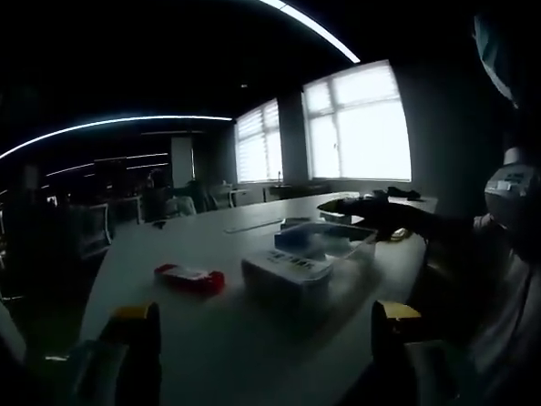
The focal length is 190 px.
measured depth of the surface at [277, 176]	397.5 centimetres
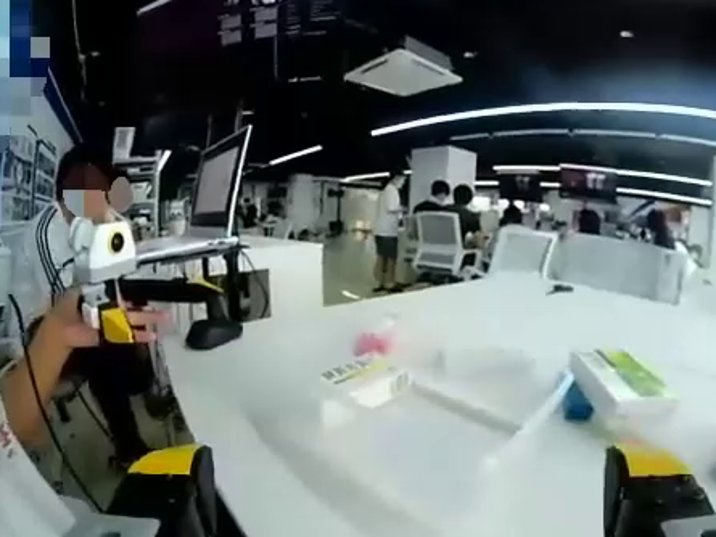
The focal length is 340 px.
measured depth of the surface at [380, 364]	36.0 centimetres
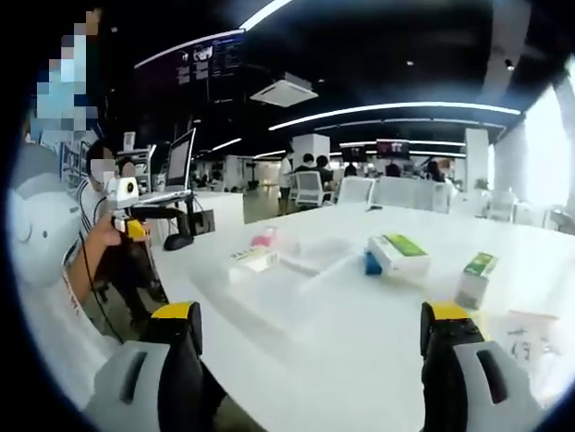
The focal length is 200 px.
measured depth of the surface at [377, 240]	33.9 centimetres
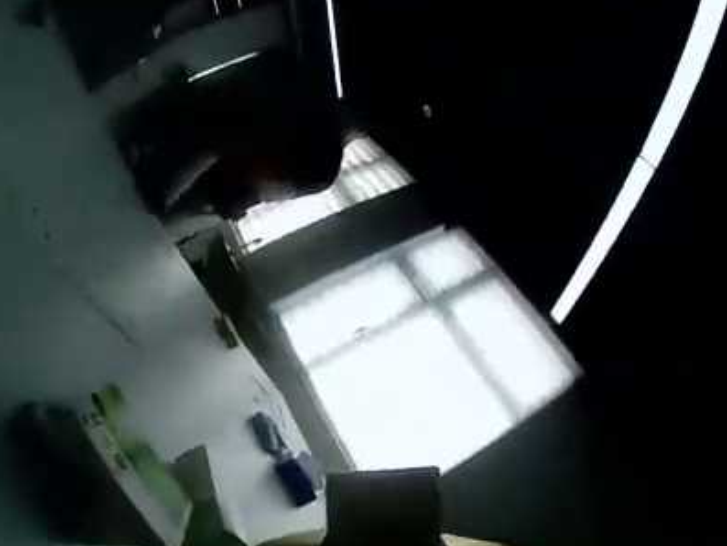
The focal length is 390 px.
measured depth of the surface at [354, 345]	268.0 centimetres
